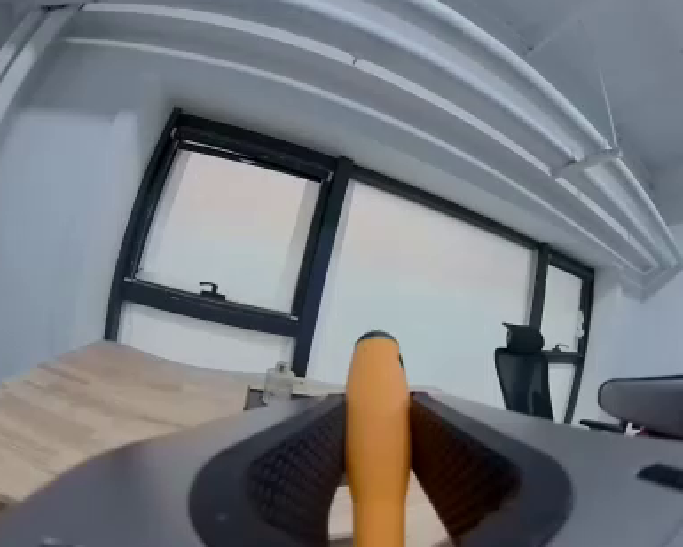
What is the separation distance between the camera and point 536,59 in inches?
48.61

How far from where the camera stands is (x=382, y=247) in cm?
138.7

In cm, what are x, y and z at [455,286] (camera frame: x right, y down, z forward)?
(67.5, 8.2, 150.9)

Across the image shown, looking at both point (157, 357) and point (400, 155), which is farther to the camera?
point (400, 155)

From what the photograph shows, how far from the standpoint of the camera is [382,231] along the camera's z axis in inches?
54.75

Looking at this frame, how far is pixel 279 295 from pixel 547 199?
168.3 cm

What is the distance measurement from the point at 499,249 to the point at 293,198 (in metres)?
1.364

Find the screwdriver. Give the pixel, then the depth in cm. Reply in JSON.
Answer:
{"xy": [375, 473], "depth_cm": 9.1}

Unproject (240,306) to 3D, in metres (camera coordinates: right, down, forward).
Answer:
(-0.448, 0.146, 1.164)

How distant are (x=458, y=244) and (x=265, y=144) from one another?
3.972ft

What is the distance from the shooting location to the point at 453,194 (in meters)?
1.364

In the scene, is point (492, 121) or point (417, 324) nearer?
point (492, 121)

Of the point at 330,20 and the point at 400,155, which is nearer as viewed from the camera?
the point at 330,20

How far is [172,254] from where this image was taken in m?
1.111

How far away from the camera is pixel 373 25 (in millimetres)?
711

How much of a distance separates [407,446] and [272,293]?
1.187 metres

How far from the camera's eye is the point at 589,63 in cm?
105.8

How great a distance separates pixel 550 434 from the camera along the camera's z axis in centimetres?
5.8
